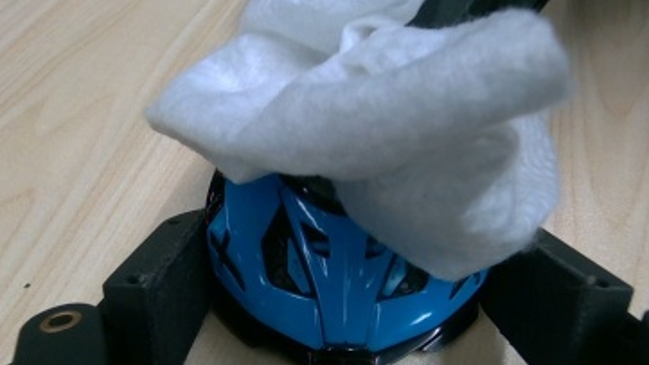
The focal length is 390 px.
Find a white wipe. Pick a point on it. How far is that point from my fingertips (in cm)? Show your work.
Where the fingertips would meet: at (342, 234), depth: about 11.4 cm
White wipe: at (364, 101), depth: about 4.8 cm
Forward = object depth - fingertip depth = 4.8 - 11.4 = -6.6 cm
Right of the fingertips: about -0.3 cm
Down from the fingertips: about -2.1 cm
Straight-line distance = sqrt(forward^2 + right^2 + down^2) = sqrt((-6.6)^2 + (-0.3)^2 + (-2.1)^2) = 6.9 cm
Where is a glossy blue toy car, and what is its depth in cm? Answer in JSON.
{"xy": [324, 293], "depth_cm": 7.5}
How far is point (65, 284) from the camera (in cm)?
10.8
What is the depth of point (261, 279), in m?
0.08
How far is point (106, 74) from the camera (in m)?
0.14
